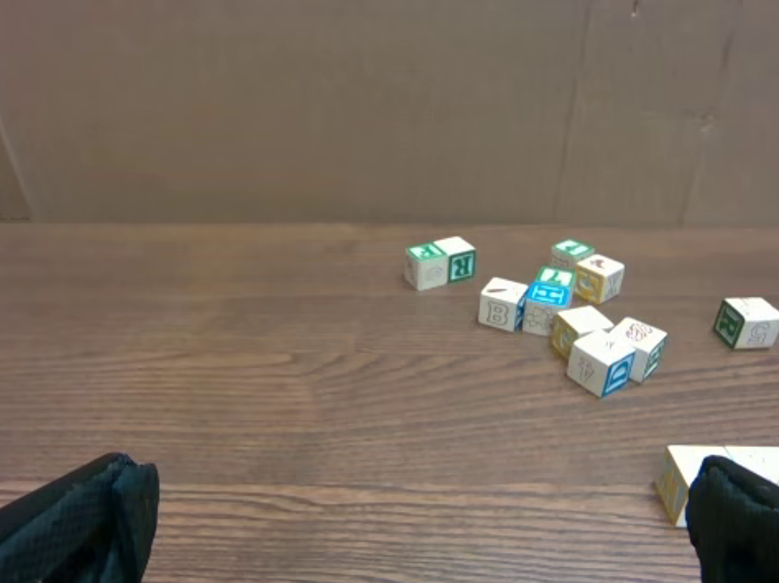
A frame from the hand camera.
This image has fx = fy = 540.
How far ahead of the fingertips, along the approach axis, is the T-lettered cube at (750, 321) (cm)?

26.9 centimetres ahead.

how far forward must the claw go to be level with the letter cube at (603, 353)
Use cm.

Something like 22.7 centimetres.

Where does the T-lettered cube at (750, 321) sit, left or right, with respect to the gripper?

Pretty sure it's right.

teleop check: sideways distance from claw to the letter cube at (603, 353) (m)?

0.131 metres right, approximately.

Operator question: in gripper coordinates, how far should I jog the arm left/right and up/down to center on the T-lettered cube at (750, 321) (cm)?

Go 25.3 centimetres right and 11.4 centimetres down.

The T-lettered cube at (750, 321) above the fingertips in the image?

Yes.

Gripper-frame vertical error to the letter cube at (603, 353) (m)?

Move 0.115 metres down.

